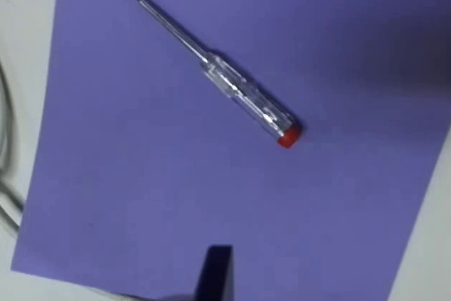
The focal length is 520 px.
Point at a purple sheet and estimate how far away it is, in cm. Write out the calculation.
Pixel: (349, 26)
Edge pixels: (50, 60), (439, 151)
Apparent span = √((439 - 50)² + (151 - 60)²) = 400 px
Physical span ≈ 25.6 cm
Distance = focal length · physical span / apparent span = 520 · 25.6 / 400 = 33.3 cm
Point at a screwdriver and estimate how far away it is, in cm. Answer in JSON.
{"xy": [277, 121], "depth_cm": 32.6}
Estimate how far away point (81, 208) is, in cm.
36.0
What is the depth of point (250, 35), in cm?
32.2
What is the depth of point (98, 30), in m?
0.33
